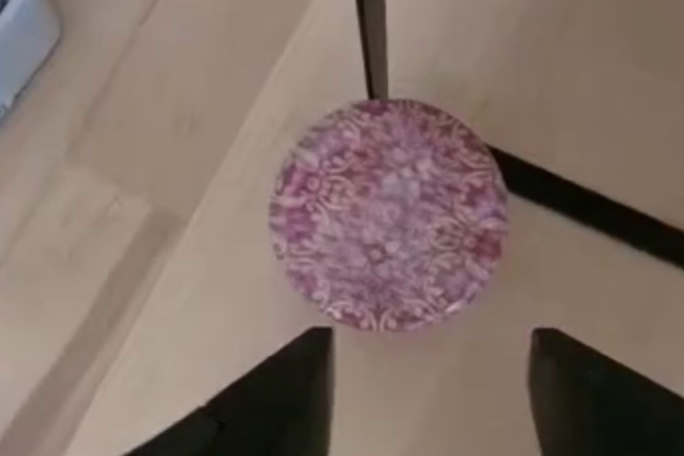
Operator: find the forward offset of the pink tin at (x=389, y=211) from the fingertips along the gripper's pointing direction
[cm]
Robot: That'd be 6.6 centimeters.
